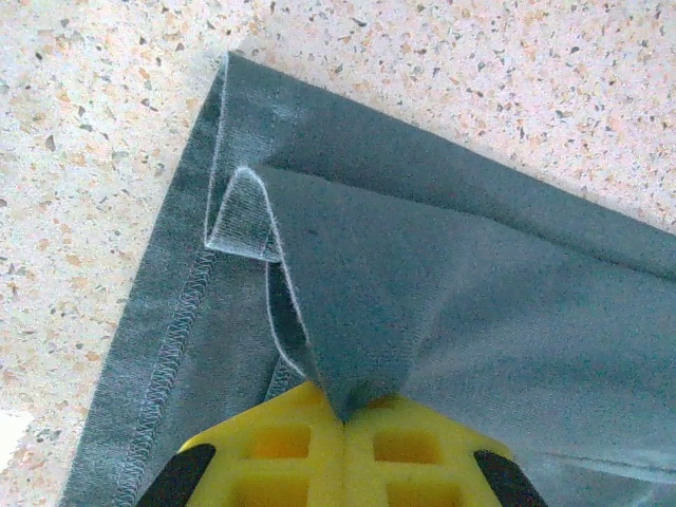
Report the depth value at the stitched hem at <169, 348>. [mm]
133
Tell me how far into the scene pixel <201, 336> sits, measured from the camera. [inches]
5.3
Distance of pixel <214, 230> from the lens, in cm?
11.7
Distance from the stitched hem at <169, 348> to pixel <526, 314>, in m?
0.133
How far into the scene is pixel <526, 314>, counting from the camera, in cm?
16.2
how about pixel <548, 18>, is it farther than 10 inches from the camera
Nope.
